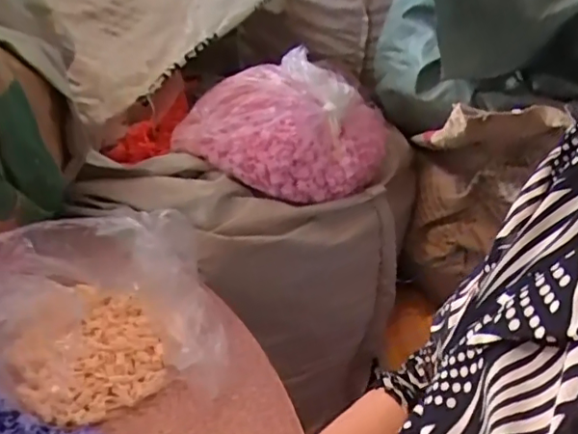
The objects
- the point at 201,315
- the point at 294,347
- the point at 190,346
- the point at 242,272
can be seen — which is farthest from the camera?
the point at 294,347

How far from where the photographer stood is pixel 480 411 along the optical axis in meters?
0.23

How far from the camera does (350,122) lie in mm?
807

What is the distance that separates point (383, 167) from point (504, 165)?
0.563 feet

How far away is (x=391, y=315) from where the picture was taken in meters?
0.88

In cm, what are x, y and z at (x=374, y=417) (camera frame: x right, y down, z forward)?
(6.1, 14.4, 40.2)

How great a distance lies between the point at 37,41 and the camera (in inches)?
26.58

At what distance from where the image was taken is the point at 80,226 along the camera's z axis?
50.8 cm

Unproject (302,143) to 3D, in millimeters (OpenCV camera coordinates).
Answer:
(18, -96, 730)

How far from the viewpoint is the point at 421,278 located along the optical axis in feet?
2.80

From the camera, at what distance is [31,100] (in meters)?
0.64

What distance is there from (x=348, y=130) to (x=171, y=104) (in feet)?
1.25

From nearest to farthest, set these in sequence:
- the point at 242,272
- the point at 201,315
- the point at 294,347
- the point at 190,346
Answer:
the point at 190,346, the point at 201,315, the point at 242,272, the point at 294,347

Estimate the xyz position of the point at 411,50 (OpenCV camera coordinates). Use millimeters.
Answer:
(191, -258, 866)

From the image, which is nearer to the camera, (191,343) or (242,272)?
(191,343)

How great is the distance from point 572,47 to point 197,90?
2.449ft

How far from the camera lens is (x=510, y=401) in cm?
21.6

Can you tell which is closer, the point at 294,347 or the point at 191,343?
the point at 191,343

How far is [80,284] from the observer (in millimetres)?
549

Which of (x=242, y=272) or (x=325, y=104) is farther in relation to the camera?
(x=325, y=104)

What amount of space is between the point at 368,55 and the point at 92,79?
0.55 meters

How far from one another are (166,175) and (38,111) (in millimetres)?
171

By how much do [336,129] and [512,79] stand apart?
0.30 metres
